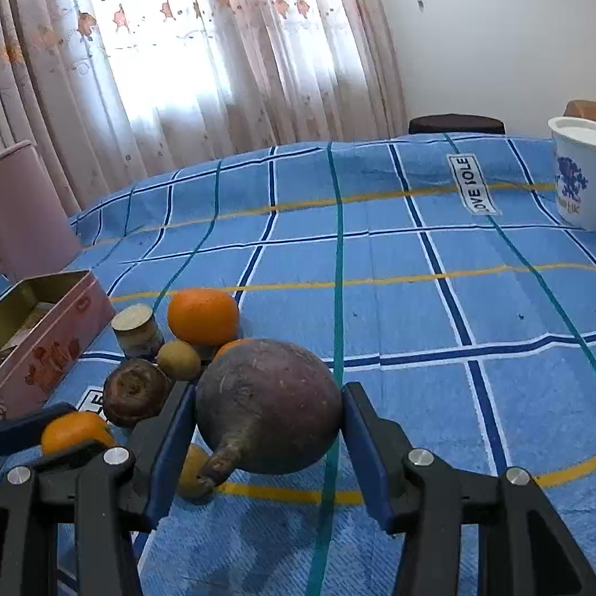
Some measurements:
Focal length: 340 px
Imagine walking toward the camera from a point far beyond both objects along its line of sight. Which would you reach first, the dark purple round fruit at (269, 404) or the tan round fruit at (178, 361)?
1. the tan round fruit
2. the dark purple round fruit
Answer: 1
Would the dark stool at (431, 123) need a longer hook than the tan round fruit at (178, 361) to pull it in to the camera?
1. yes
2. no
Answer: 1
Suppose a light puff of air blows the dark stool at (431, 123) slightly toward the camera's right. Do the dark stool at (431, 123) and the dark purple round fruit at (269, 404) end up further apart or closer together?
1. closer together
2. further apart
Answer: 2
To find the dark stool at (431, 123) in a copy of this photo rotated 180 degrees, should you look on the right or left?
1. left
2. right
Answer: 1
Which is nearer the left edge of the frame, the dark purple round fruit at (269, 404) or the tan round fruit at (178, 361)?
1. the dark purple round fruit
2. the tan round fruit
Answer: 2
If we cropped this photo down to only its left half, would the tan round fruit at (178, 361) still be in it?
1. no
2. yes
Answer: 2
